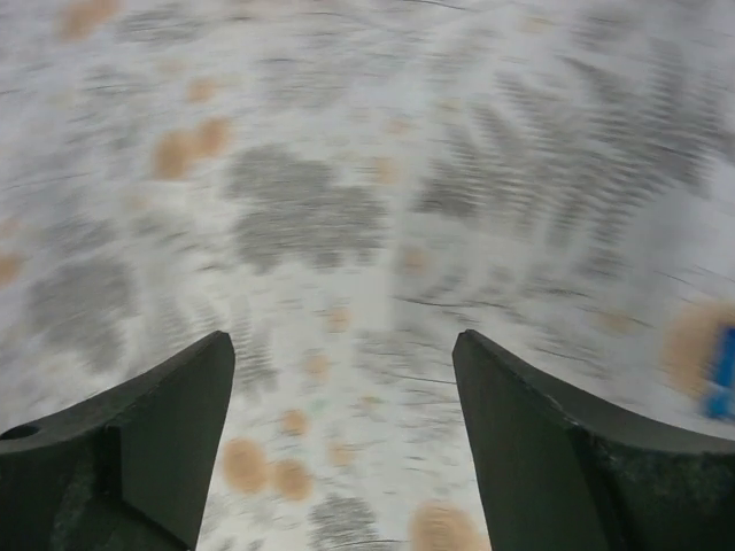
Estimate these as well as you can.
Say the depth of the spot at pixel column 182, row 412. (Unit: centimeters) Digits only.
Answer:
10.0
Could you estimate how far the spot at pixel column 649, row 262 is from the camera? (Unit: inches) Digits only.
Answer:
9.6
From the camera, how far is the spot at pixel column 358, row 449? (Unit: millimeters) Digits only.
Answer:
307
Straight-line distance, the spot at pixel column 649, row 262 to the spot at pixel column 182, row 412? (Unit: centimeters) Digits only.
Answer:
22.8
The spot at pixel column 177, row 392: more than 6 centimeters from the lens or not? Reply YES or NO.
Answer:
YES
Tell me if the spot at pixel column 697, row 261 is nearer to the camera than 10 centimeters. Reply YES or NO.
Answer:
NO
